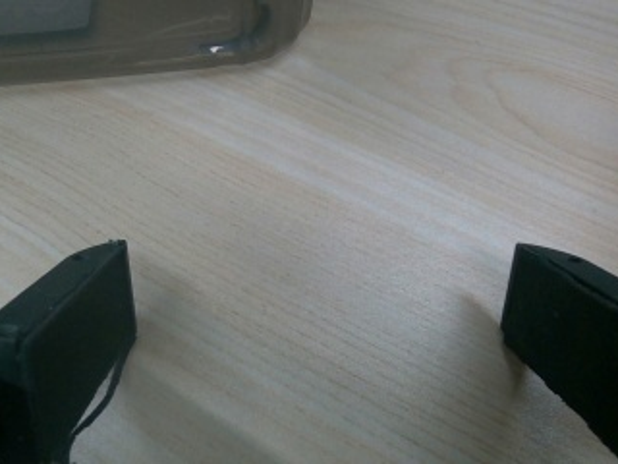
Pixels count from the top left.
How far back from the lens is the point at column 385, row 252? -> 4.3 inches.
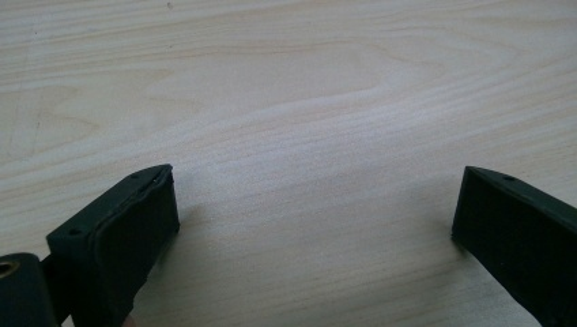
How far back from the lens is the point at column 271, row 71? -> 5.2 inches.
